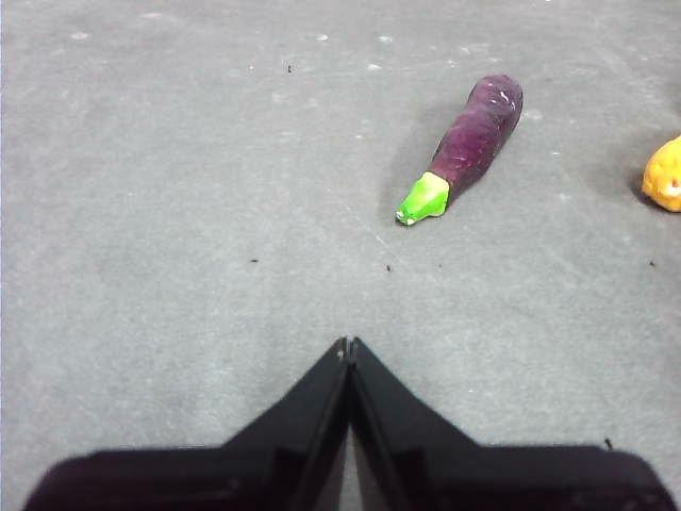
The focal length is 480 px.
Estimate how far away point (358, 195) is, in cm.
30.9
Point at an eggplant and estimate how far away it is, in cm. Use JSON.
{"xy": [464, 145], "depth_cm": 30.0}
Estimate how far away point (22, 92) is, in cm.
39.3
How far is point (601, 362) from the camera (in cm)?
22.2
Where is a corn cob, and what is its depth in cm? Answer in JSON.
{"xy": [664, 175], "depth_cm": 29.4}
